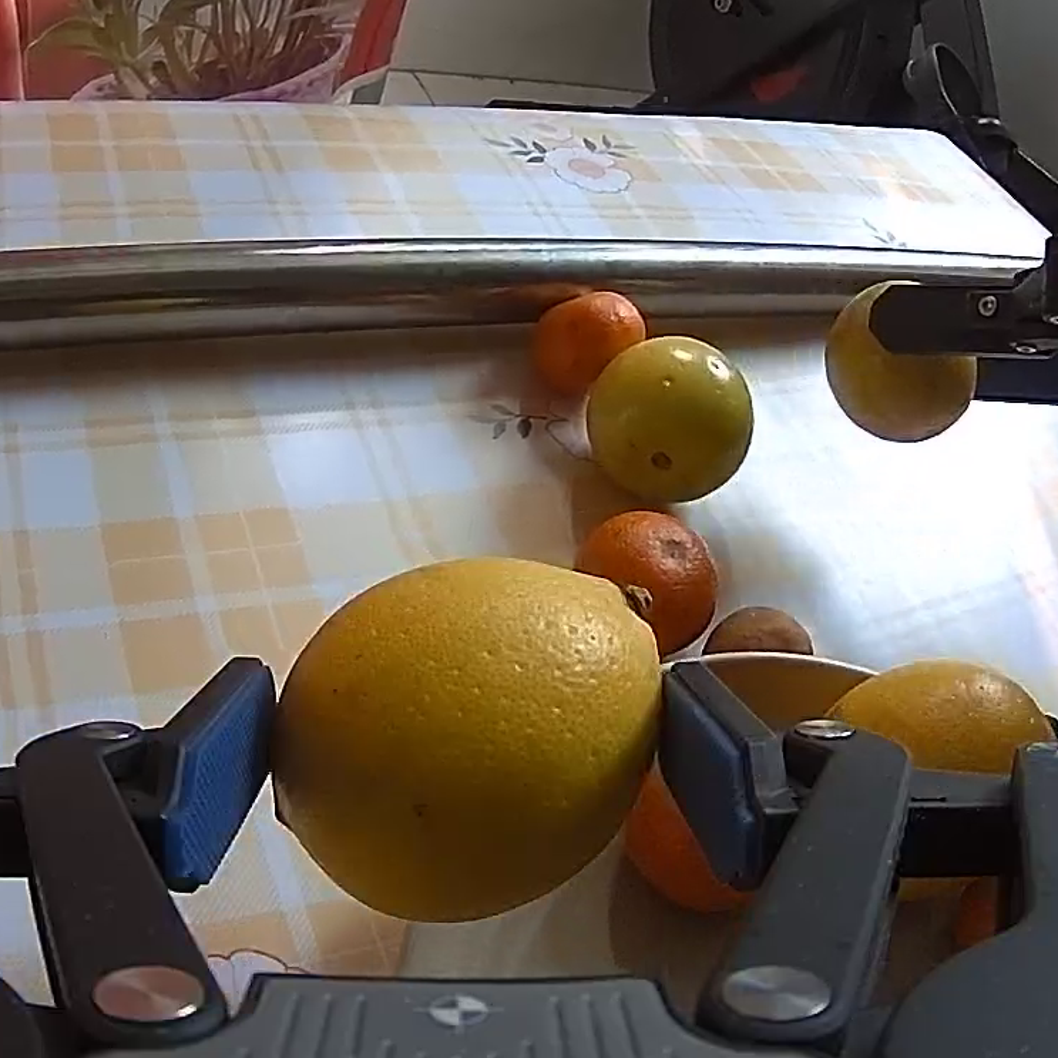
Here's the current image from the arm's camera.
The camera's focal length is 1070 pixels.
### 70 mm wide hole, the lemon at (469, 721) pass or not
Yes.

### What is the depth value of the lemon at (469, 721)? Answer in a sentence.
The depth is 124 mm.

